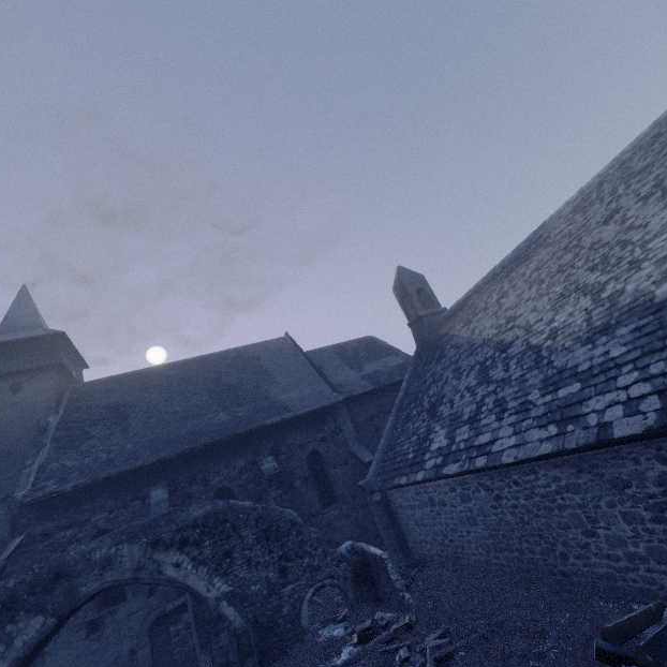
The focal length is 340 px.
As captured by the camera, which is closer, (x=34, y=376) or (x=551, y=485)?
(x=551, y=485)

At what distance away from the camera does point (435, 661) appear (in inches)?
266

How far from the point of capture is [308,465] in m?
16.3

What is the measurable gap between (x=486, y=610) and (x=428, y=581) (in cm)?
322

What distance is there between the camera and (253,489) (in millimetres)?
14855

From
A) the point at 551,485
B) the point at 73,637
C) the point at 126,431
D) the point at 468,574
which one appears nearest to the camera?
the point at 551,485

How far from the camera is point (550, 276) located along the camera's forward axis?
10.1 m

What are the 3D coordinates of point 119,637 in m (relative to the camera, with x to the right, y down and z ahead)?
(-7.26, 10.32, 11.57)

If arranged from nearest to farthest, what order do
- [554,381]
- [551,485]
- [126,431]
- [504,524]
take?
[551,485] → [554,381] → [504,524] → [126,431]

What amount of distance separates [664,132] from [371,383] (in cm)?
1474

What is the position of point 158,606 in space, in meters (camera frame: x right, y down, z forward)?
(-6.28, 9.78, 12.21)

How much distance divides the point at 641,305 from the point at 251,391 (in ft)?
52.4

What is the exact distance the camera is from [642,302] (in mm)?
6578

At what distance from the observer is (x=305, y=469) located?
15867 mm

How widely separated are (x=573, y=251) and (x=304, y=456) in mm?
13182

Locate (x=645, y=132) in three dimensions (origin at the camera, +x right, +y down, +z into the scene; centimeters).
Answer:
(863, -556, 955)

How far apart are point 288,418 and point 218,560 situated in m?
7.12

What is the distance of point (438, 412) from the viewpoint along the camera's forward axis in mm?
12434

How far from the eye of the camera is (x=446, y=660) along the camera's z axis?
6.76m

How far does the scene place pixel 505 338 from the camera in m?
10.7

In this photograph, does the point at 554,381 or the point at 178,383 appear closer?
the point at 554,381

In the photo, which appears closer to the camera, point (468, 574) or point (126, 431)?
point (468, 574)

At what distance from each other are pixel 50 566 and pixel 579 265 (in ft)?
52.3
